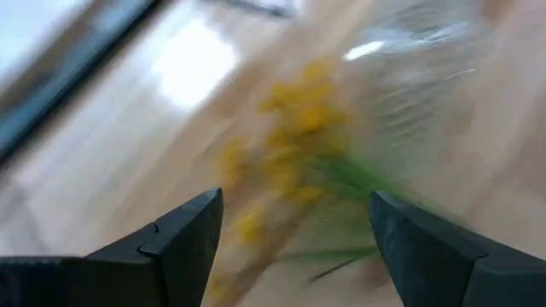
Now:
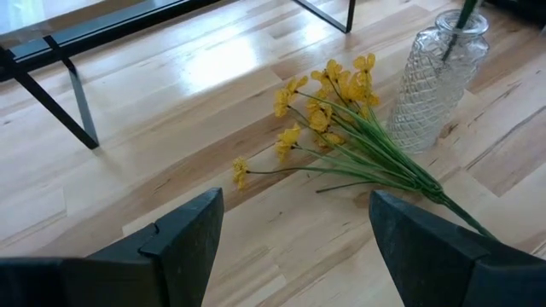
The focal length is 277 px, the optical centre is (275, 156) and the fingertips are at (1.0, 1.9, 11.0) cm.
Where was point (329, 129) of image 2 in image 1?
[299, 181]
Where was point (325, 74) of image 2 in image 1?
[275, 102]
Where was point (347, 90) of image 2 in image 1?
[307, 117]
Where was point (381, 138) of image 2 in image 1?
[366, 172]
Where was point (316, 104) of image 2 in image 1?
[275, 155]
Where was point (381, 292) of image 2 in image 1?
out of view
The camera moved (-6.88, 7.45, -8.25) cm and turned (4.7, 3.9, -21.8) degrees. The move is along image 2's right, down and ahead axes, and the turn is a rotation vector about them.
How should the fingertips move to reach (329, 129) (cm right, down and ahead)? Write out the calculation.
In image 1: (299, 181)
Lens distortion: small
With the camera's turn undone = (299, 181) rotated by (-4.7, -3.9, 21.8) degrees = (265, 207)
Shift in y = 207 - 129 = 78 px
Pixels from centre = 207 - 156 = 51 px
Depth = (focal length * move down - pixels from centre * move ahead) / shift = (277 * 7.45 - 51 * (-8.25)) / 78 = (2063.65 - (-420.75)) / 78 = 2484.4 / 78 = 31.9 cm
Right of the camera = (x - centre x) * depth / focal length = (329 - 275) * 31.9 / 277 = 6.2 cm
Down from the camera = (y - centre y) * depth / focal length = (129 - 156) * 31.9 / 277 = -3.1 cm
Offset = (right, down, depth) - fingertips = (6.2, -3.1, 31.9) - (1.0, 1.9, 11.0) = (5.2, -5.0, 20.9) cm
Between the fingers? no
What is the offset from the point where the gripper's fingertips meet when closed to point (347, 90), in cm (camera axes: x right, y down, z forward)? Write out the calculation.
In image 1: (307, 117)
Lens distortion: small
With the camera's turn undone = (307, 117) rotated by (-4.7, -3.9, 21.8) degrees = (296, 151)
Shift in y = 151 - 90 = 61 px
Pixels from centre = 151 - 156 = -5 px
Depth = (focal length * move down - pixels from centre * move ahead) / shift = (277 * 7.45 - (-5) * (-8.25)) / 61 = (2063.65 - 41.25) / 61 = 2022.4 / 61 = 33.2 cm
Right of the camera = (x - centre x) * depth / focal length = (347 - 275) * 33.2 / 277 = 8.6 cm
Down from the camera = (y - centre y) * depth / focal length = (90 - 156) * 33.2 / 277 = -7.9 cm
Offset = (right, down, depth) - fingertips = (8.6, -7.9, 33.2) - (1.0, 1.9, 11.0) = (7.6, -9.8, 22.2) cm
Between the fingers? no
